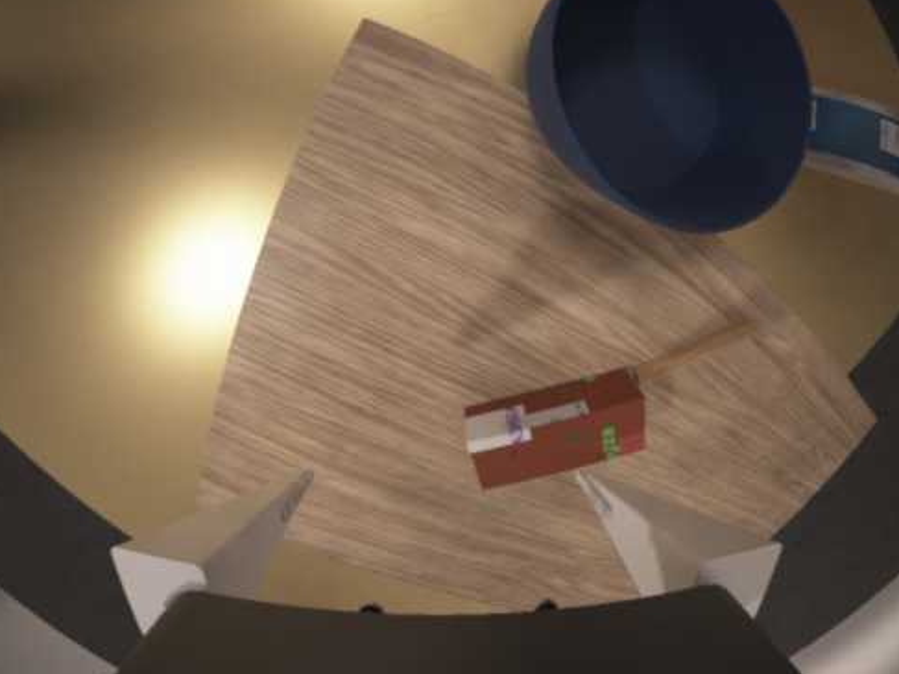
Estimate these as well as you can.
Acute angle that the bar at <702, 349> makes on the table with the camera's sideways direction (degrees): 24
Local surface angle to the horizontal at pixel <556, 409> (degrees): 90
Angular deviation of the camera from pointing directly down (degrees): 26
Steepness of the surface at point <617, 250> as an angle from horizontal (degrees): 0
